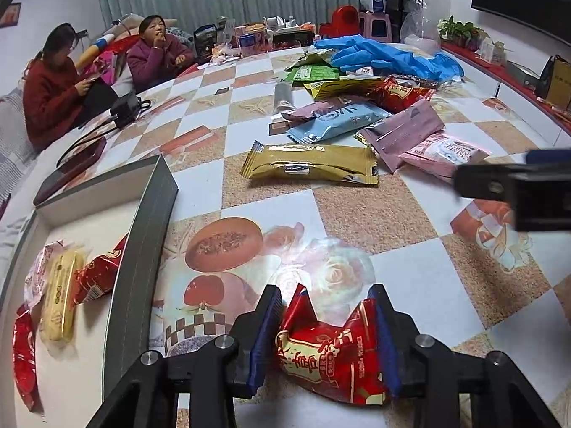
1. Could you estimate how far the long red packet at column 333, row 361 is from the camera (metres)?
approximately 0.089 m
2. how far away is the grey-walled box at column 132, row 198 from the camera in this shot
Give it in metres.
approximately 0.179 m
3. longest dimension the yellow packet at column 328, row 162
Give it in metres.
approximately 0.097 m
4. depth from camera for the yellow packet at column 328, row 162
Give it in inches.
approximately 6.9 in
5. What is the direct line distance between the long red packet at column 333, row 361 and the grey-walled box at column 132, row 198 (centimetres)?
approximately 20.7 cm
